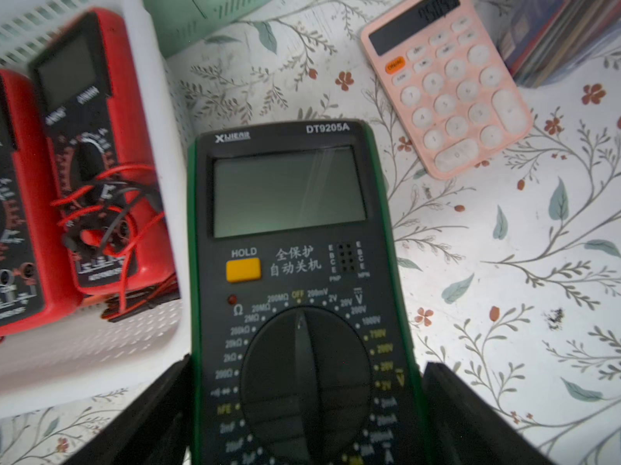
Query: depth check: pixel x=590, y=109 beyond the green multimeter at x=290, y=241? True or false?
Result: true
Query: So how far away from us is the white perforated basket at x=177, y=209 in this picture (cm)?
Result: about 15.4 cm
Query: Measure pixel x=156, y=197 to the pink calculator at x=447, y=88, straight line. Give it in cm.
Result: about 24.8 cm
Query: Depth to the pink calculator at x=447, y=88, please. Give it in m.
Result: about 0.224 m
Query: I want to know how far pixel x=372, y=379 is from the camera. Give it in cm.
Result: about 8.0 cm
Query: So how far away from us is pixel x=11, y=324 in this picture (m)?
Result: about 0.203 m
